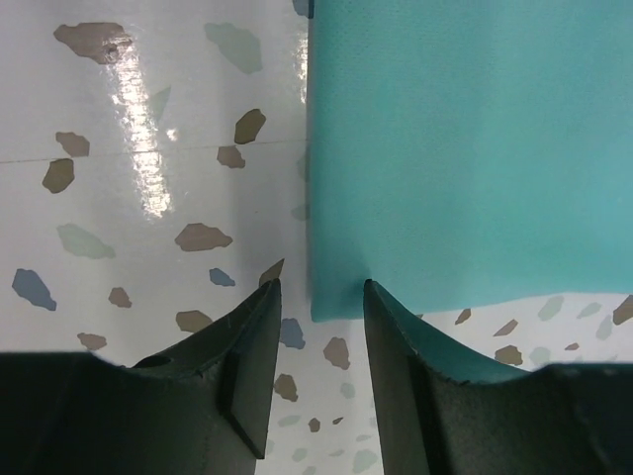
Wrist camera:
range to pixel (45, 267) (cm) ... 14.4
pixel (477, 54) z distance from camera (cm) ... 14.1
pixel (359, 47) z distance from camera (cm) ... 13.3
